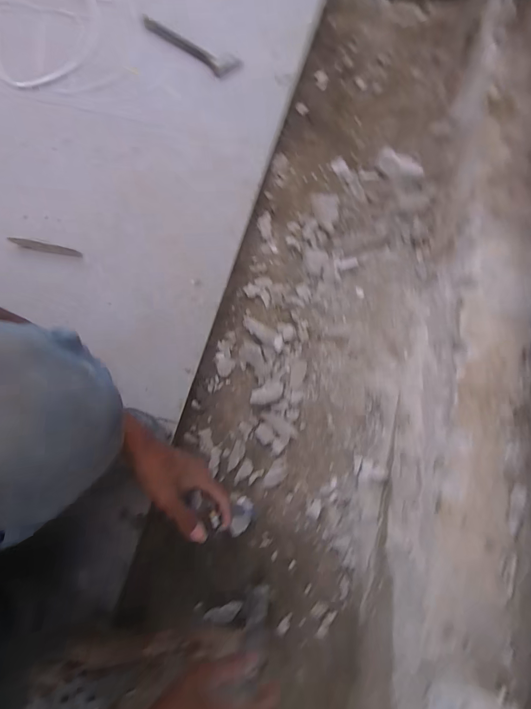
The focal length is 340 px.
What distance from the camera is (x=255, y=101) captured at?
0.740m

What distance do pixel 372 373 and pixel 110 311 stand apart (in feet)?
1.597

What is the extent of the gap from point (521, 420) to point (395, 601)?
0.904 feet

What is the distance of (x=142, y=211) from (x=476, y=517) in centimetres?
75.6

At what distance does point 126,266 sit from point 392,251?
1.733 ft

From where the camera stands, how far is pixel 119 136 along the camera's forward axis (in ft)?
2.363

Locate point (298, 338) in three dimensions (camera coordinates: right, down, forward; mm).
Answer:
(62, -33, 647)

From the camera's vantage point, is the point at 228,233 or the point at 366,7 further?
the point at 366,7

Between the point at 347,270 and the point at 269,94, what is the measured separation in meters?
0.461

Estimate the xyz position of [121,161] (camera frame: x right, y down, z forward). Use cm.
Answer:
(-31.2, -42.0, 71.1)

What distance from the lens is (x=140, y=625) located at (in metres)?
0.473

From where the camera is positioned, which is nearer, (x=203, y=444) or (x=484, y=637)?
(x=484, y=637)

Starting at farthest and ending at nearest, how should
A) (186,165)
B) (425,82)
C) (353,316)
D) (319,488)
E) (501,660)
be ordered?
(425,82)
(186,165)
(353,316)
(319,488)
(501,660)

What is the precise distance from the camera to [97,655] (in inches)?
17.31

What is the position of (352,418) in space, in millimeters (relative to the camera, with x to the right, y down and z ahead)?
(149, 107, 593)

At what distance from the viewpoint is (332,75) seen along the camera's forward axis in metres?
0.815

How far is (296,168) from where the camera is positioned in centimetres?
73.7

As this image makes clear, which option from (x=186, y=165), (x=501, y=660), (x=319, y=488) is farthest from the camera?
(x=186, y=165)

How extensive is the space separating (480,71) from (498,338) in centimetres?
60.8

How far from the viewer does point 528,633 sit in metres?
0.392

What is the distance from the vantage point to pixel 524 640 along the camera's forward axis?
1.278 feet

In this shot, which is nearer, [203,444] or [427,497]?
[427,497]

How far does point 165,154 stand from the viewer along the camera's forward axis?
72.2 centimetres
